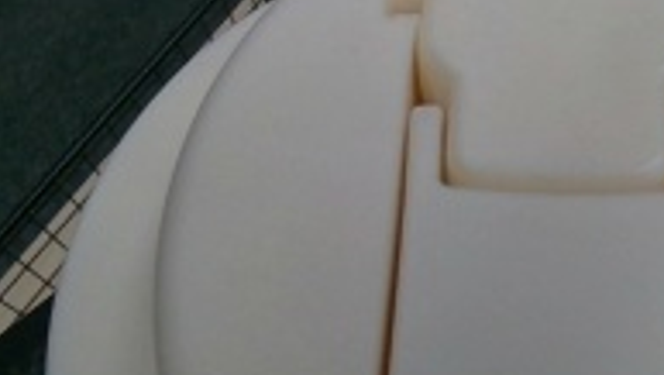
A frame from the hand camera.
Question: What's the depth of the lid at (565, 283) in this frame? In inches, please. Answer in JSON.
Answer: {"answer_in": 2.2}

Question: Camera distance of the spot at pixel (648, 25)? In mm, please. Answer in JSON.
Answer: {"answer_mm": 68}

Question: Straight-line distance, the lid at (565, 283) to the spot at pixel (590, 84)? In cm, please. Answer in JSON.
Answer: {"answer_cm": 2.0}

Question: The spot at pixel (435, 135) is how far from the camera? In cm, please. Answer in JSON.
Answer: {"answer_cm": 6.6}

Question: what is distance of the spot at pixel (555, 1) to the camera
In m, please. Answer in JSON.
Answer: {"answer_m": 0.071}

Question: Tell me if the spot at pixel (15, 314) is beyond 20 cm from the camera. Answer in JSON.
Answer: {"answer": true}

